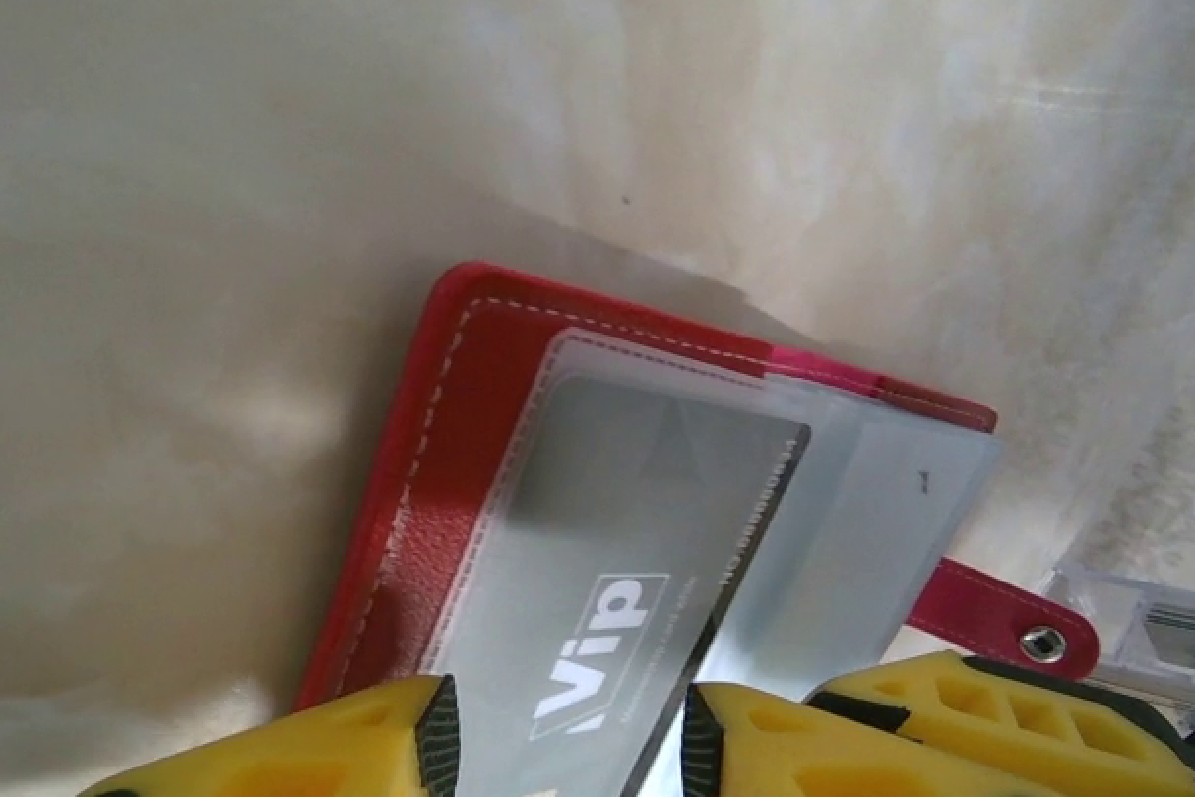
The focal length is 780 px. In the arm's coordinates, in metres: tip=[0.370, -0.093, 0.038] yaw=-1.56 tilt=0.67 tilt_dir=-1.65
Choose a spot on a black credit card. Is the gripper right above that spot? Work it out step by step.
Black credit card: at (619, 565)
Where the gripper would land: (501, 643)
Offset right in the picture ~ 0.019 m
Offset up in the picture ~ 0.005 m
Picture right, in the arm's axes = (cos(yaw), sin(yaw)) = (cos(-1.56), sin(-1.56)) = (0.011, -1.000)
Picture up, in the arm's axes = (-sin(yaw), cos(yaw)) = (1.000, 0.011)
Move = offset right * picture right + offset up * picture up = 0.019 * (0.011, -1.000) + 0.005 * (1.000, 0.011) = (0.005, -0.019) m
Target = tip + move = (0.370, -0.093) + (0.005, -0.019) = (0.375, -0.112) m
Distance to move = sqrt(0.005**2 + (-0.019)**2) = 0.01965 m
Lined up (within 0.02 m)? 0.01965 < 0.02, so yes
